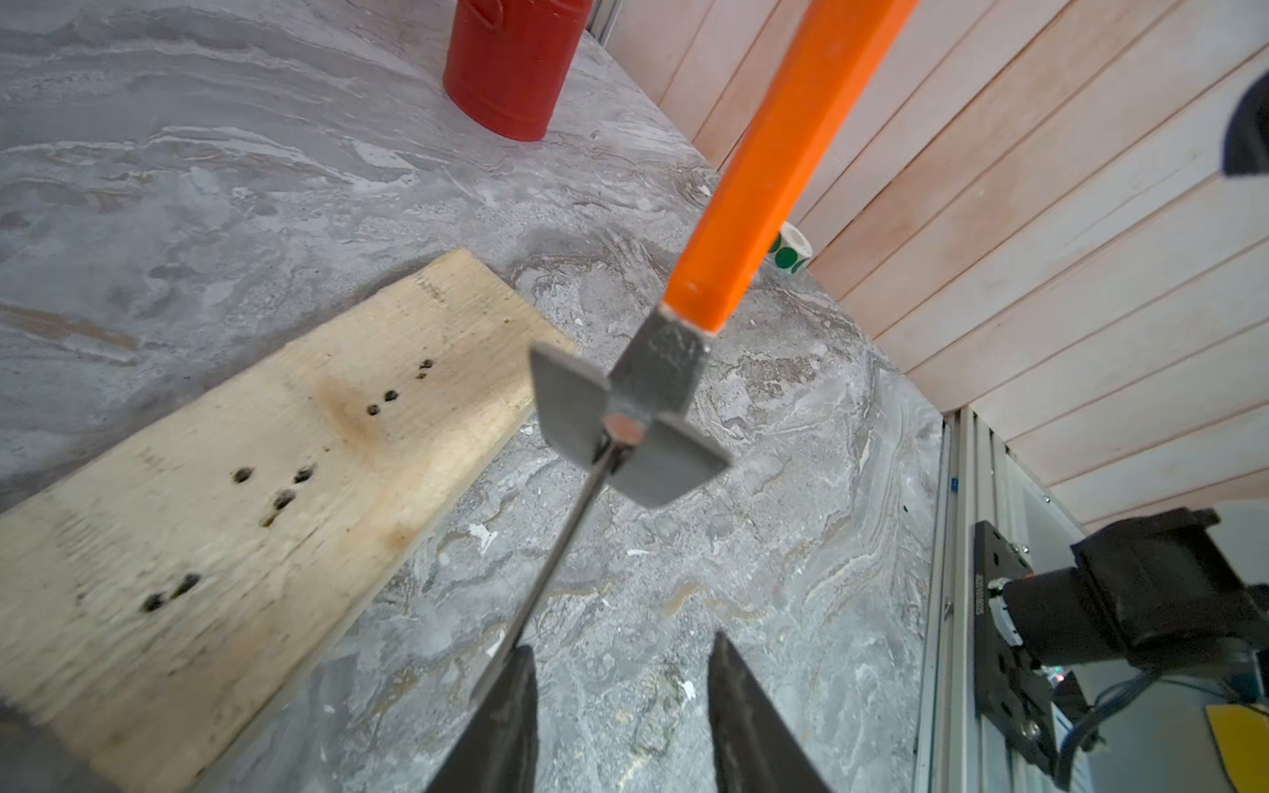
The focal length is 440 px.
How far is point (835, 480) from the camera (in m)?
0.36
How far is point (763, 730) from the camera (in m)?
0.07
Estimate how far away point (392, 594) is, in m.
0.18
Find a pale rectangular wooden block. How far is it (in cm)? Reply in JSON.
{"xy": [147, 686], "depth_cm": 10.8}
